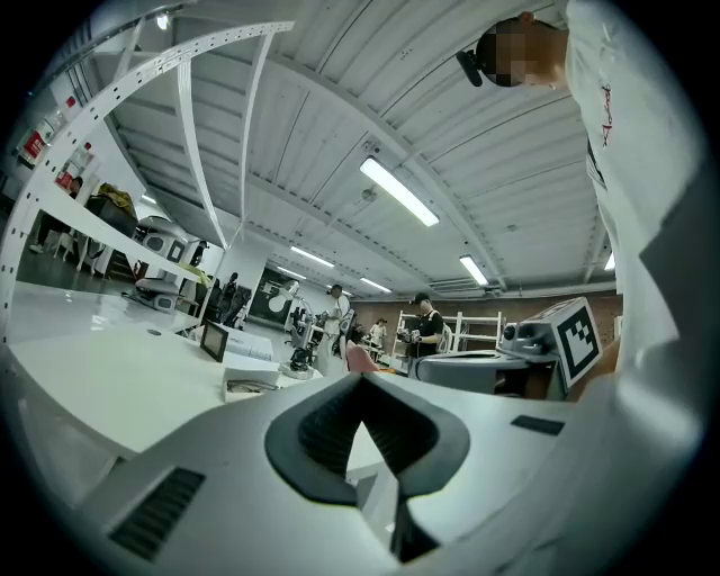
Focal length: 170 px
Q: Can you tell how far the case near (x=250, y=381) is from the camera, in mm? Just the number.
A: 366
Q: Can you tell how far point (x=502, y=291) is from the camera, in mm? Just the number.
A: 3404
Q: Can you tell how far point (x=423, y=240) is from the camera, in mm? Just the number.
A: 3018
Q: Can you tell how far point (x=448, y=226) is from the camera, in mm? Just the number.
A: 2472
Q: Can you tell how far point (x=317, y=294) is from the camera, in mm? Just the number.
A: 4834
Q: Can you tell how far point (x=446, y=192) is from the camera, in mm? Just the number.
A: 1718
